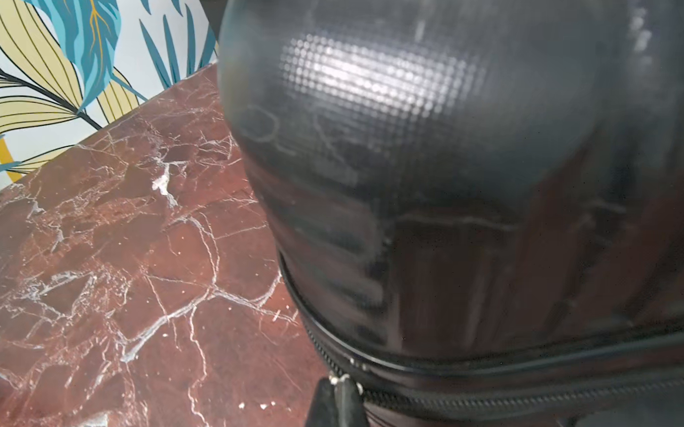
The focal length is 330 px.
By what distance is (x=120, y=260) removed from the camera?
0.33 metres

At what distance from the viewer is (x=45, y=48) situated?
50.0 centimetres

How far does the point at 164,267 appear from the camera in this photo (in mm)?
313

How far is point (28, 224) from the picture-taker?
1.290ft

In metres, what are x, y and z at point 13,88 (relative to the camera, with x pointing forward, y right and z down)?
(0.486, -0.498, -0.177)

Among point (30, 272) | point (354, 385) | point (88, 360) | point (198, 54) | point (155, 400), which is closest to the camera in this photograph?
point (354, 385)

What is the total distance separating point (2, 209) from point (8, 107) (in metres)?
0.17

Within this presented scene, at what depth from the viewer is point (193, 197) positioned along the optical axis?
37.2 cm

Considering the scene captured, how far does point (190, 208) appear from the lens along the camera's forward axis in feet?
1.19

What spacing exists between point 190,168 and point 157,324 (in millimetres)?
199

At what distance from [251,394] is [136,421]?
8.2 centimetres

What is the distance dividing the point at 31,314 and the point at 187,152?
0.23m

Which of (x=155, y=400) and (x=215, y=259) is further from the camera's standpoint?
(x=215, y=259)

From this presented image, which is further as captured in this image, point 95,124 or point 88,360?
point 95,124

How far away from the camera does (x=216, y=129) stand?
0.46m

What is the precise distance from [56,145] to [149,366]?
502mm

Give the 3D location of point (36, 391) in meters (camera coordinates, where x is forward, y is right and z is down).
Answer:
(0.253, -0.237, 0.129)

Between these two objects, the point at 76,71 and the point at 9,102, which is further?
the point at 76,71

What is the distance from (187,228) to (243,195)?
6.5 centimetres

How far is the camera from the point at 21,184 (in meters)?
0.46

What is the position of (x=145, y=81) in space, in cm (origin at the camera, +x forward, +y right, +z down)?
(62.5, -37.9, -23.8)

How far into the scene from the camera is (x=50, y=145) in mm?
543

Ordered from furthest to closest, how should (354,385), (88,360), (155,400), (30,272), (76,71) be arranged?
(76,71) → (30,272) → (88,360) → (155,400) → (354,385)
